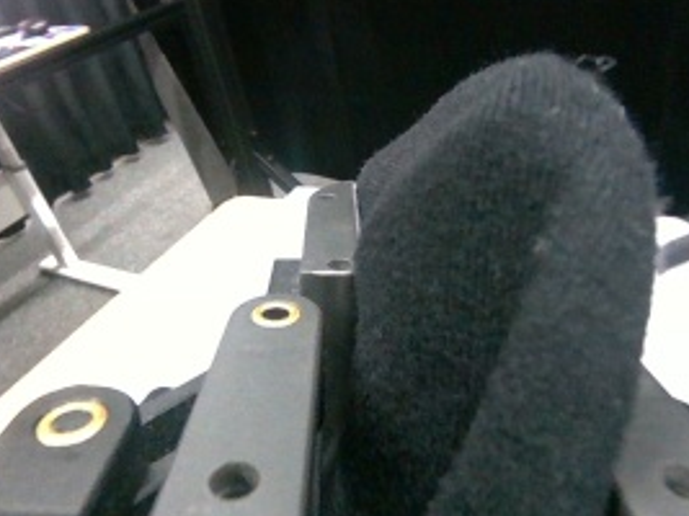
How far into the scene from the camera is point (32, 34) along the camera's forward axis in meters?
1.294

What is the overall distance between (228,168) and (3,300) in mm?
926

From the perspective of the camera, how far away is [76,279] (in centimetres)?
178.1

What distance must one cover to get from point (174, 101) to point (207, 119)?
0.311ft

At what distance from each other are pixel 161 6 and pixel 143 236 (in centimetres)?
88.5

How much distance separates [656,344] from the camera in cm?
34.3

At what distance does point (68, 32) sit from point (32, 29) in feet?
0.325

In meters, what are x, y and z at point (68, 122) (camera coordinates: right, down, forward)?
(-1.106, -0.543, 2.226)

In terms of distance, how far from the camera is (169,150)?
2.534 meters

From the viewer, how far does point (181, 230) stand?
6.311 ft

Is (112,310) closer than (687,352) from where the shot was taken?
No

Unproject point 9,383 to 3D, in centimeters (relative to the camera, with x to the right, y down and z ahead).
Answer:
(-88.2, 32.9, 146.7)

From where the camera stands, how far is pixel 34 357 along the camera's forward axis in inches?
60.31

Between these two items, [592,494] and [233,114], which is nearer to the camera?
[592,494]

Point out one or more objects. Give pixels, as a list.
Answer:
- thick cloth (522, 261)

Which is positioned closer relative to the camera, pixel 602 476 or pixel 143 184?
pixel 602 476

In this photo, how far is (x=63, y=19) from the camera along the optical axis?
214.3 centimetres

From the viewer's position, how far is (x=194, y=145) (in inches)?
58.29
